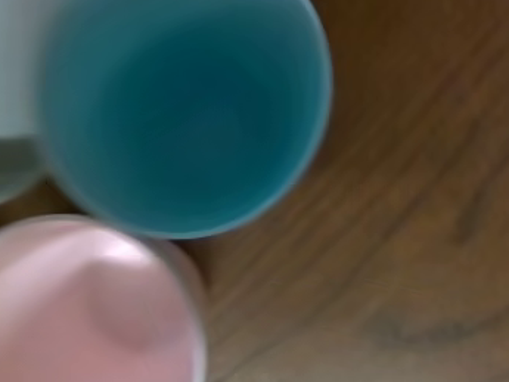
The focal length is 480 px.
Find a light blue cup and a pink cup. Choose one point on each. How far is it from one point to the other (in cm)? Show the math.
Light blue cup: pixel (186, 86), depth ≈ 19.2 cm
Pink cup: pixel (73, 329), depth ≈ 19.8 cm
Difference in the image plane ≈ 11.0 cm
Depth difference = 19.8 − 19.2 = 0.6 cm
Total distance = √(difference in the image plane² + depth difference²) = √(11.0² + 0.6²) = 11.0 cm
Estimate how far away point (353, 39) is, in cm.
19.2
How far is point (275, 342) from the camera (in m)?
0.209
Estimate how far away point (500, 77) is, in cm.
18.9
